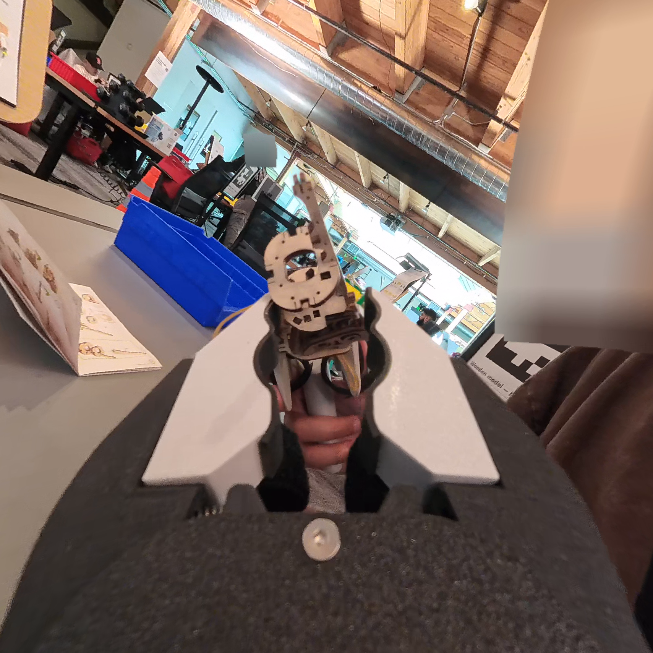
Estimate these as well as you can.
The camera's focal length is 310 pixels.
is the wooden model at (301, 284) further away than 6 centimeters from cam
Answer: Yes
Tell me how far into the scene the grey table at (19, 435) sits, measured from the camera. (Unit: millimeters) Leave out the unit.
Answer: 208
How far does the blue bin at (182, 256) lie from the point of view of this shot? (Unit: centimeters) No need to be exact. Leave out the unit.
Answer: 54
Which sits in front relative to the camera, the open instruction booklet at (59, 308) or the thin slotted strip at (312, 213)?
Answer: thin slotted strip
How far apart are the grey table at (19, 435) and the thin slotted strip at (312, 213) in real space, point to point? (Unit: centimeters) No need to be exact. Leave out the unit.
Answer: 25
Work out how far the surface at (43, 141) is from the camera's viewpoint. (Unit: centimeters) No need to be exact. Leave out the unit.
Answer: 362
